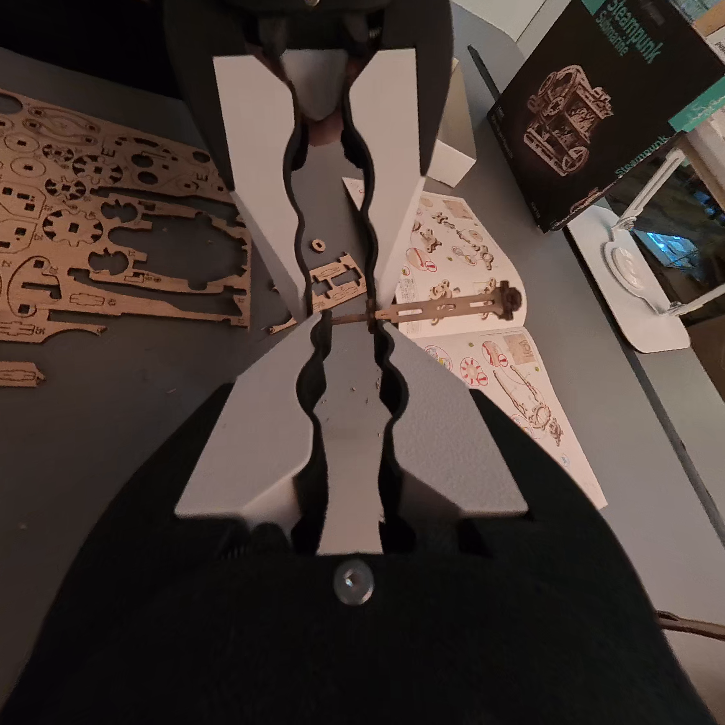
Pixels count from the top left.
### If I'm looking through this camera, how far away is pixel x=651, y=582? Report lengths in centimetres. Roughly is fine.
26 cm

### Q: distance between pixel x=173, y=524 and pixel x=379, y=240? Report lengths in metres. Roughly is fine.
0.11 m

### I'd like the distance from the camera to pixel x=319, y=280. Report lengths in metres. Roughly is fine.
0.22 m

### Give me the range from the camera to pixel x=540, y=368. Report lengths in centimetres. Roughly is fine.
29 cm

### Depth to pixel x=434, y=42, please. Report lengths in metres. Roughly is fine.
0.11 m

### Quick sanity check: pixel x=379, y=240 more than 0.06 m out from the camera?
Yes

